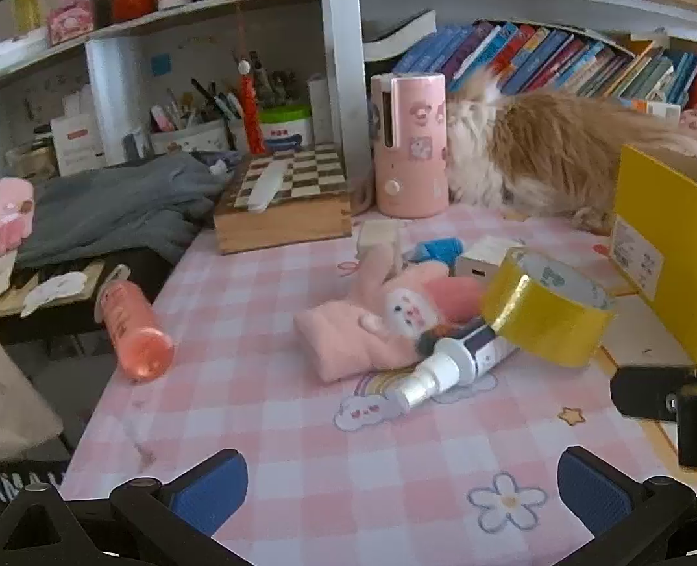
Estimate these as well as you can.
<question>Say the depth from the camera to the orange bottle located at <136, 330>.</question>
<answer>Estimated at 32.0 cm.</answer>
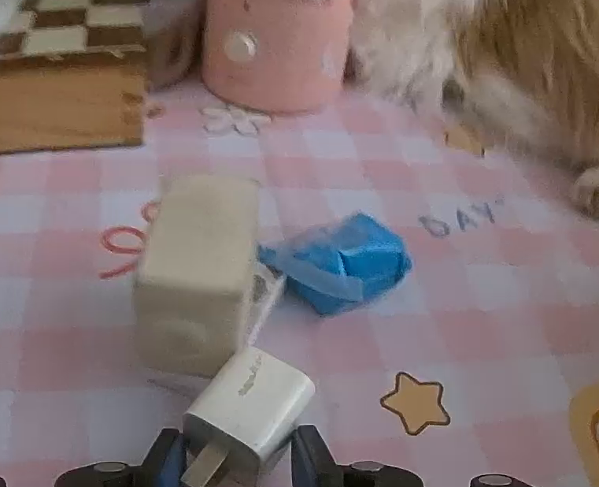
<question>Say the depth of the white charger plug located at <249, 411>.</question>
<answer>Estimated at 13.6 cm.</answer>
